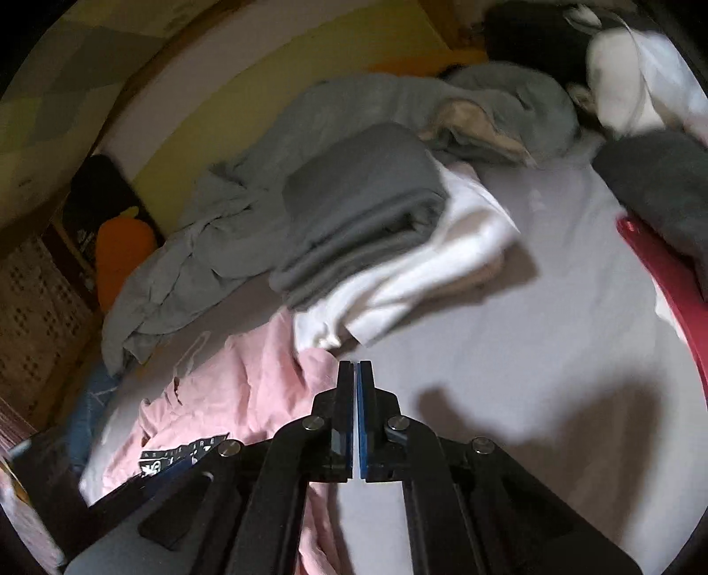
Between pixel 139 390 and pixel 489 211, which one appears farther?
pixel 139 390

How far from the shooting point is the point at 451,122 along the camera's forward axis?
0.31 metres

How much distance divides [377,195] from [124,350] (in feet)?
2.97

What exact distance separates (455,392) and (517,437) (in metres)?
0.05

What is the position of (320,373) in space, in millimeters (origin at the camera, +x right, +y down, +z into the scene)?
(-24, 53, 189)

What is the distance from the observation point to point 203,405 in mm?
287

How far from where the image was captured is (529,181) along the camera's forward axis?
0.23 metres

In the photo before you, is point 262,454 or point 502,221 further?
point 502,221

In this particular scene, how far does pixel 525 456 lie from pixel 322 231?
0.598 ft

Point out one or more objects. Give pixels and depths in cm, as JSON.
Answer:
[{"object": "crumpled grey-green blanket", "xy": [177, 266], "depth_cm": 62.5}]

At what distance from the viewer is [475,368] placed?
0.487ft

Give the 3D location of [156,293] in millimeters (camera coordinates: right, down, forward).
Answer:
(-577, -16, 649)

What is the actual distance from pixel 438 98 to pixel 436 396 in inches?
16.06

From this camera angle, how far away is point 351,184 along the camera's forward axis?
0.18m

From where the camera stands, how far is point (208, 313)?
21.59 inches

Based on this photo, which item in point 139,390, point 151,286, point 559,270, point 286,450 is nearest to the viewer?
point 286,450

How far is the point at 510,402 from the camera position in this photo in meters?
0.12

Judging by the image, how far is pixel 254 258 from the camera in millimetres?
482
